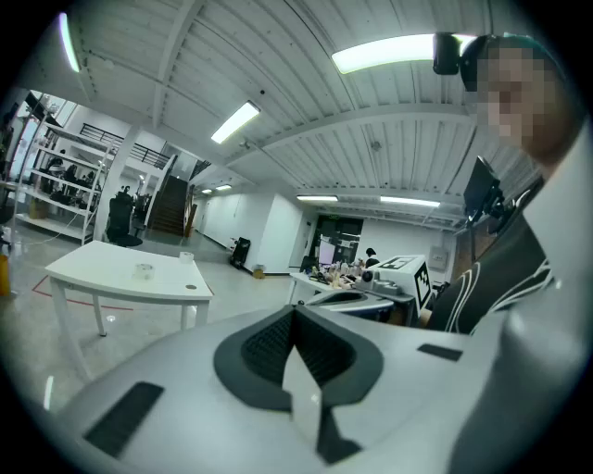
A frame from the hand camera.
Comparing the point at (x=169, y=179) and the point at (x=349, y=193), the smaller distance from the camera belongs to the point at (x=349, y=193).
Between the point at (x=349, y=193) and the point at (x=332, y=161), the distance is 0.83 metres.
The point at (x=271, y=118) appears at a camera distance of 1.36 metres.
The point at (x=236, y=271) and the point at (x=169, y=179) sit about 4.36 metres from each other.
The camera sees the point at (x=369, y=202) at a depth of 2.86 metres.
The distance from the camera to the point at (x=236, y=271) is 2.81 metres.
As far as I can tell, the point at (x=364, y=199) is 2.86 metres from the camera.
